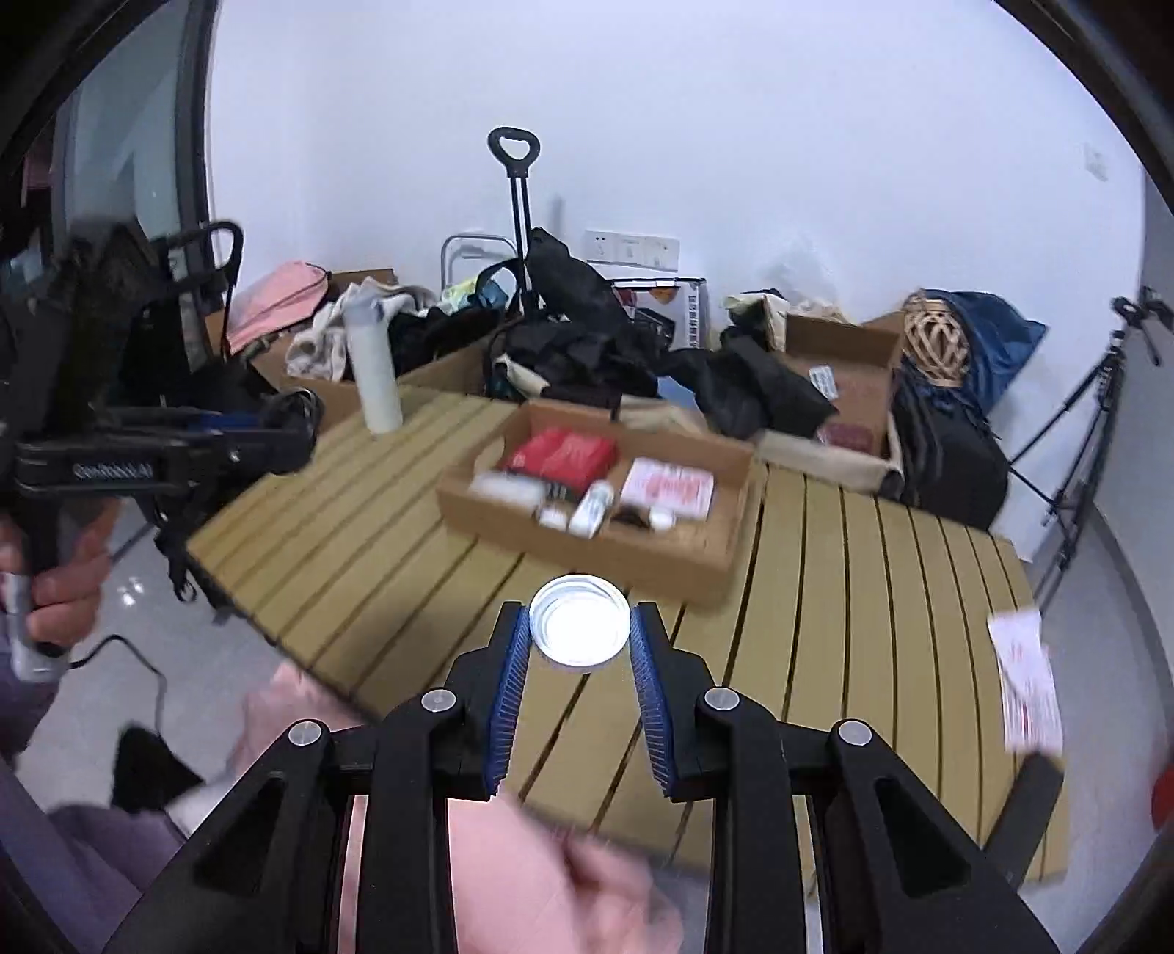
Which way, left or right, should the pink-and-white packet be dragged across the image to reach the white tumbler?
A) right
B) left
B) left

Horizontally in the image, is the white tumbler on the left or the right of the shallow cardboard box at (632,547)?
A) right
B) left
B) left

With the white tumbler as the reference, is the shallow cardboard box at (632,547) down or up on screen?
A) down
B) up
A) down

